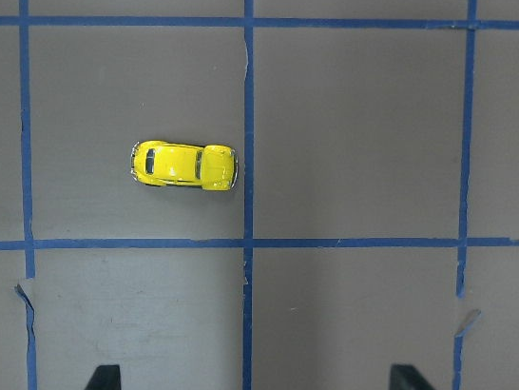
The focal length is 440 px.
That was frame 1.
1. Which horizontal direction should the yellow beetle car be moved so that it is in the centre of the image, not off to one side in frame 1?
Right.
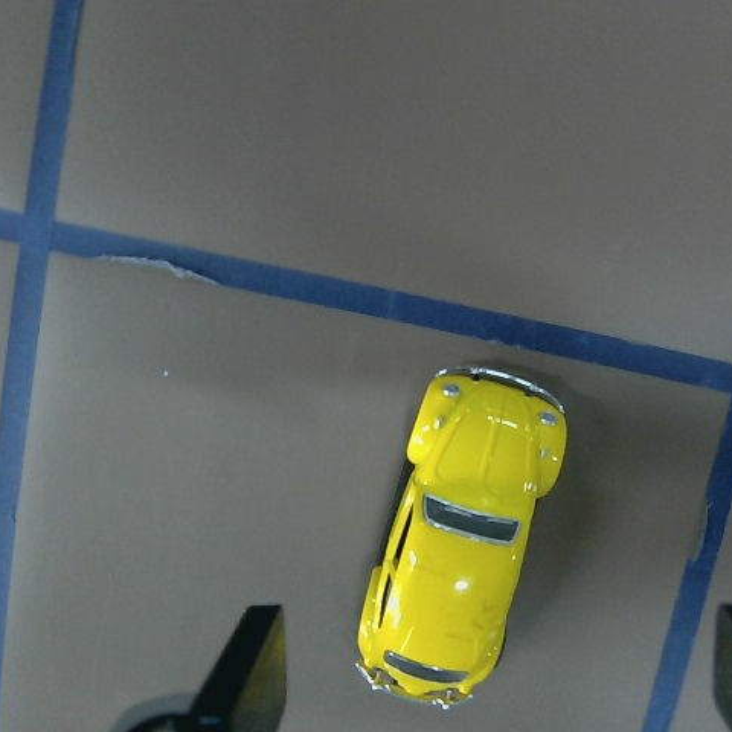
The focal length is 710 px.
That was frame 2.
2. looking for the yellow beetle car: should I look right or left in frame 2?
Right.
